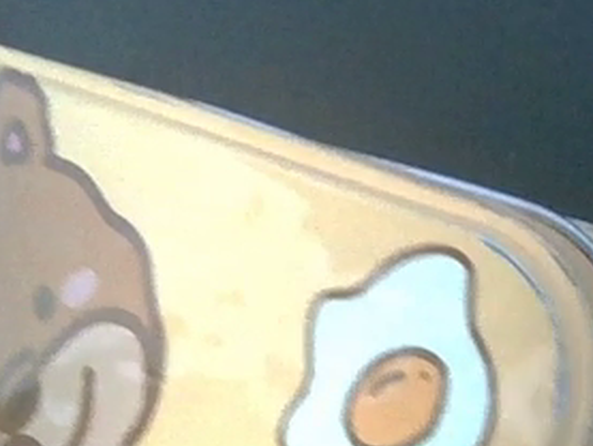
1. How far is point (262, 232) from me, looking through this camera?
About 13.4 cm
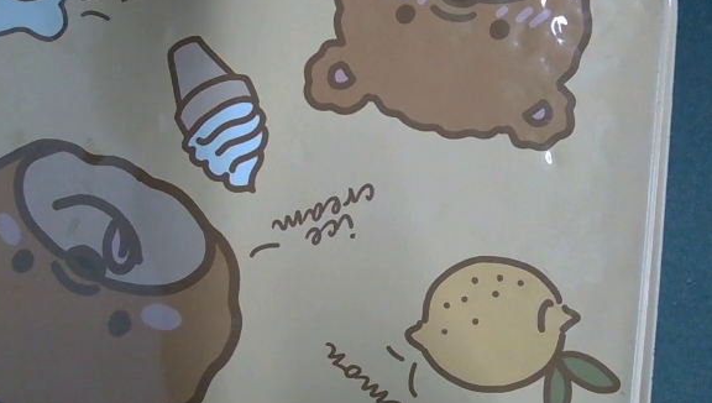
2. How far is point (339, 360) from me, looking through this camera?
About 11.7 cm
